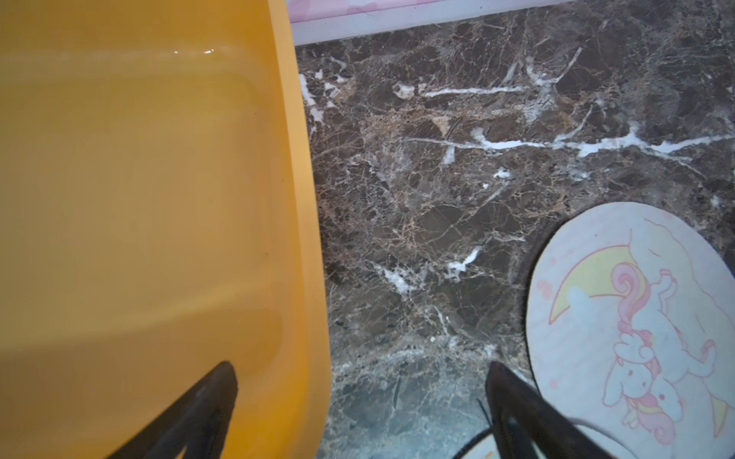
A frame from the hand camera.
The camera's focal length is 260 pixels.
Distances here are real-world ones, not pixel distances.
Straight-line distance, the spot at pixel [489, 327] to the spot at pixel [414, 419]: 73 millimetres.
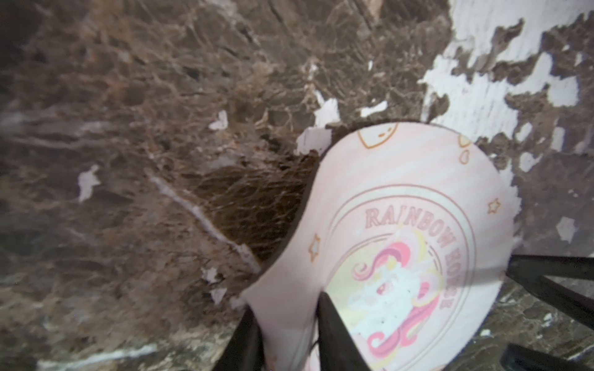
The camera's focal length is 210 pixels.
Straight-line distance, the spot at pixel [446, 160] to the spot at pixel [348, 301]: 80 millimetres.
